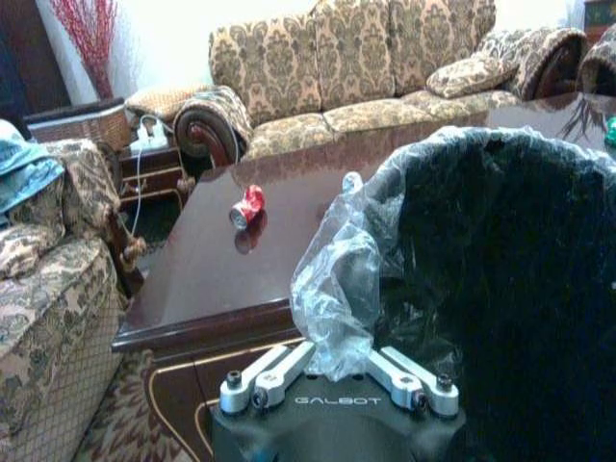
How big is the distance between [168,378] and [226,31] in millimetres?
1868

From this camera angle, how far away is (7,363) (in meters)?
0.719

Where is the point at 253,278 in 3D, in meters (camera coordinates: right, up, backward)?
(-0.122, -0.070, -0.652)

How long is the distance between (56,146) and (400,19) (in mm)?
1997

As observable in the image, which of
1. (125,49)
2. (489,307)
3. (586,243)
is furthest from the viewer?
(125,49)

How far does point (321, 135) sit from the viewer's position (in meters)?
1.697

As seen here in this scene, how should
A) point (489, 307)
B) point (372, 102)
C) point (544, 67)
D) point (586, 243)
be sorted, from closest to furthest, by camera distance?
point (586, 243)
point (489, 307)
point (544, 67)
point (372, 102)

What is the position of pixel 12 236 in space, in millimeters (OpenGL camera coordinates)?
(-932, -7, -966)

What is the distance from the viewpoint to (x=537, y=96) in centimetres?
169.0

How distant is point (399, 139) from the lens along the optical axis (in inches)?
47.00

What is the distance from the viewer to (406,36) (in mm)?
2102

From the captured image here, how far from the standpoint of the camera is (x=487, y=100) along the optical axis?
1.707 meters

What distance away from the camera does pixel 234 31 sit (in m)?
2.046

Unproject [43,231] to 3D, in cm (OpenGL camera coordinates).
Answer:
(-90.1, 0.5, -103.9)

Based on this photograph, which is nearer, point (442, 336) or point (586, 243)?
point (586, 243)

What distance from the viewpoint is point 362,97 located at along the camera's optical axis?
2152 mm

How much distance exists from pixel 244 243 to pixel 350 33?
1.728 m

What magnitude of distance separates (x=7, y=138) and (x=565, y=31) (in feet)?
8.080

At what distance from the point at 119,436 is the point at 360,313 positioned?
122.0 cm

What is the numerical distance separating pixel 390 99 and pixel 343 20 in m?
0.506

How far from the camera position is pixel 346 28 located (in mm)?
2090

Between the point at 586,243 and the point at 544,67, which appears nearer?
the point at 586,243
